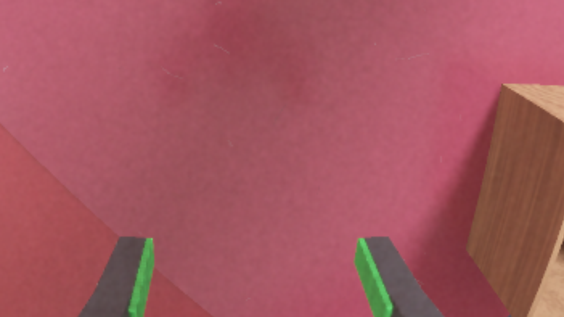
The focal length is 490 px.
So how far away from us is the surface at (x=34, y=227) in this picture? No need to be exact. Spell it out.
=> Twenty-three centimetres.
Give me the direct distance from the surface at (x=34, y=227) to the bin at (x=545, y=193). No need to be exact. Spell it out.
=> Twenty-four centimetres.
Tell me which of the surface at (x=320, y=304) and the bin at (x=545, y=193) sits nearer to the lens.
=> The bin at (x=545, y=193).
